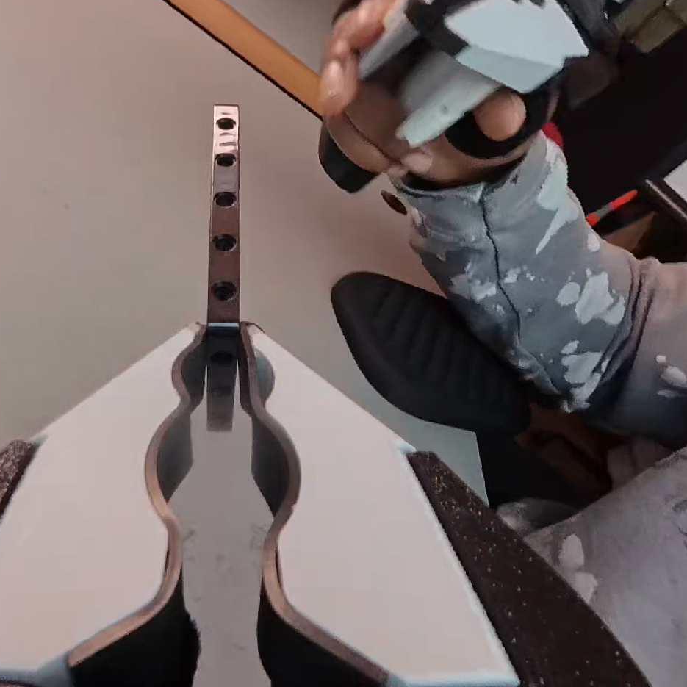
the black holed beam seen at [225, 214] z distance from camera: 152 millimetres
lens-to-spot at [67, 265] distance: 275 millimetres
3D distance between the black holed beam seen at [225, 214] and the spot at [628, 617]: 286 millimetres
distance between the spot at [580, 334] and the spot at [179, 62]: 400 millimetres
3D distance between the spot at [317, 209] and the spot at [567, 403]: 247 millimetres
depth of the spot at [580, 334]: 436 millimetres
measured depth of the spot at [567, 403]: 468 millimetres
